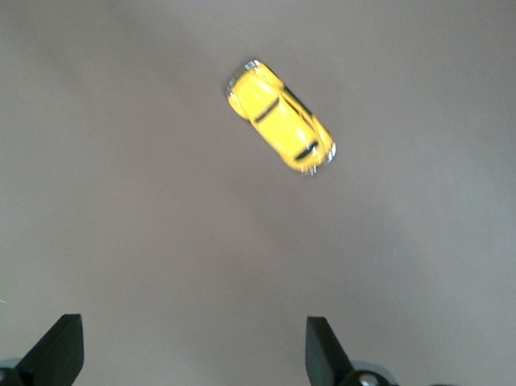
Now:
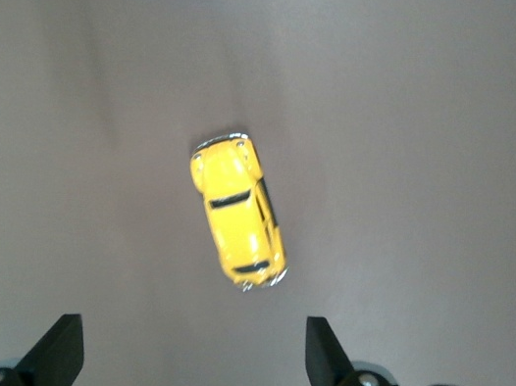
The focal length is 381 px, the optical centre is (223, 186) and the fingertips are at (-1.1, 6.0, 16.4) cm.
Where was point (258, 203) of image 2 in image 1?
[288, 103]
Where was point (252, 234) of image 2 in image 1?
[296, 128]
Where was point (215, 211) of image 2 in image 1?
[260, 124]
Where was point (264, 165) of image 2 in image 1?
[280, 75]
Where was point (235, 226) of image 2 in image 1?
[281, 128]
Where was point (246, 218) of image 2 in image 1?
[286, 119]
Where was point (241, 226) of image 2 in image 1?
[285, 126]
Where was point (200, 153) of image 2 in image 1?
[231, 90]
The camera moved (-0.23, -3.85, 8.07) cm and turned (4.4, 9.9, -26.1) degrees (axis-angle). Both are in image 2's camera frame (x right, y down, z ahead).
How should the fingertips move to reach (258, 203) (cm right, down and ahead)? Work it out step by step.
In image 1: (288, 103)
Lens distortion: small
Without the rotation = (288, 103) rotated by (-4.4, -9.9, 26.1) degrees = (246, 155)
Disparity in y = 155 - 203 = -48 px
Pixels from centre = 155 - 186 = -31 px
Depth = (focal length × move down - pixels from centre × move ahead) / disparity = (381 × (-3.85) - (-31) × 8.07) / (-48) = (-1466.85 - (-250.17)) / (-48) = -1216.68 / (-48) = 25.3 cm
Right of the camera = (x - centre x) × depth / focal length = (258 - 223) × 25.3 / 381 = 2.3 cm
Down from the camera = (y - centre y) × depth / focal length = (203 - 186) × 25.3 / 381 = 1.1 cm
From the fingertips = (right, down, depth) - fingertips = (2.3, 1.1, 25.3) - (-1.1, 6.0, 16.4) = (3.4, -4.9, 8.9) cm
Between the fingers? no
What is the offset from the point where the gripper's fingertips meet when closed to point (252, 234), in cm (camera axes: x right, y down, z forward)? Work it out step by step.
In image 1: (296, 128)
Lens distortion: small
Without the rotation = (296, 128) rotated by (-4.4, -9.9, 26.1) degrees = (242, 180)
Disparity in y = 180 - 234 = -54 px
Pixels from centre = 180 - 186 = -6 px
Depth = (focal length × move down - pixels from centre × move ahead) / disparity = (381 × (-3.85) - (-6) × 8.07) / (-54) = (-1466.85 - (-48.42)) / (-54) = -1418.43 / (-54) = 26.3 cm
Right of the camera = (x - centre x) × depth / focal length = (252 - 223) × 26.3 / 381 = 2.0 cm
Down from the camera = (y - centre y) × depth / focal length = (234 - 186) × 26.3 / 381 = 3.3 cm
From the fingertips = (right, down, depth) - fingertips = (2.0, 3.3, 26.3) - (-1.1, 6.0, 16.4) = (3.1, -2.7, 9.9) cm
Between the fingers? no
